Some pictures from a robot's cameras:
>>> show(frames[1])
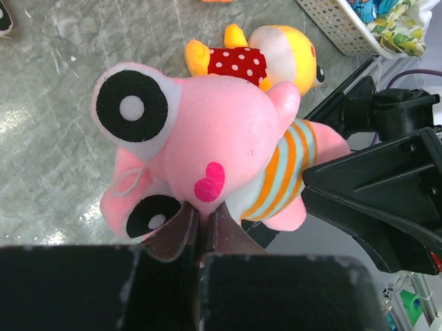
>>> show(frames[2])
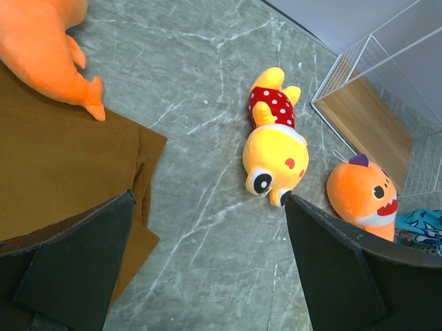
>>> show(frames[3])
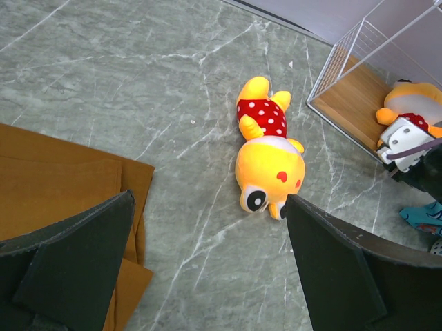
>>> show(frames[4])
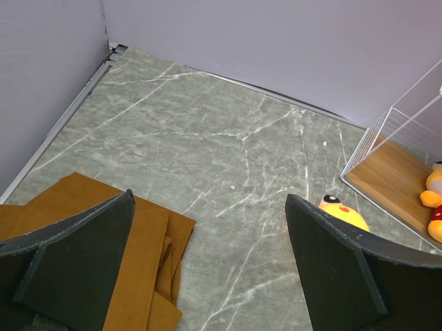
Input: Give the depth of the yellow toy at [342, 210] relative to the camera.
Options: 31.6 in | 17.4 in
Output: 17.4 in
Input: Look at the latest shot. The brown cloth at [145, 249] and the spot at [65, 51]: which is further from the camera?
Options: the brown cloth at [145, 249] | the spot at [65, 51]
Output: the spot at [65, 51]
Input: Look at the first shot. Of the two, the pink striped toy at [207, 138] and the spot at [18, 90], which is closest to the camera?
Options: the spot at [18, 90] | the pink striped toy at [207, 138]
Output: the pink striped toy at [207, 138]
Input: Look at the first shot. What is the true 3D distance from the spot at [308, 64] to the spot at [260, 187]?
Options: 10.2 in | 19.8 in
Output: 10.2 in
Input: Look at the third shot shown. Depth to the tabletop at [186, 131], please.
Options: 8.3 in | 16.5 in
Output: 16.5 in
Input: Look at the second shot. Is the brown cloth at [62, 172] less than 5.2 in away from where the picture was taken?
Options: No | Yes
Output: No
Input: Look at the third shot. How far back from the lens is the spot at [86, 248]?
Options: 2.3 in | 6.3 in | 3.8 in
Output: 3.8 in
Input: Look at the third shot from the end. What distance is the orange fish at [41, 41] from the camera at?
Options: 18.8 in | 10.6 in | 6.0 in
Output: 10.6 in
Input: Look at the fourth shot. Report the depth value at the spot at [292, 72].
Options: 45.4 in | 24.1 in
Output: 24.1 in
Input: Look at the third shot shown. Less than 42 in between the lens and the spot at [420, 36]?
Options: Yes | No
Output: Yes
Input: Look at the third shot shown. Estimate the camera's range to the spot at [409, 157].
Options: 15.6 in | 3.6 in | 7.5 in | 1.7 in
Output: 15.6 in
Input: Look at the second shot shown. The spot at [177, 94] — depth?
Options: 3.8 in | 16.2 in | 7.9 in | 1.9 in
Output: 16.2 in
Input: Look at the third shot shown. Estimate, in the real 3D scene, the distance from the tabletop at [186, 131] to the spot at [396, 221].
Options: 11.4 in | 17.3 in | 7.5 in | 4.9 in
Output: 17.3 in
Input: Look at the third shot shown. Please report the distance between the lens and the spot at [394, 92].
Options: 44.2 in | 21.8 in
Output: 21.8 in
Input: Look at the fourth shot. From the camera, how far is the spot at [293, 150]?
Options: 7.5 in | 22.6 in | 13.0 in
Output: 22.6 in
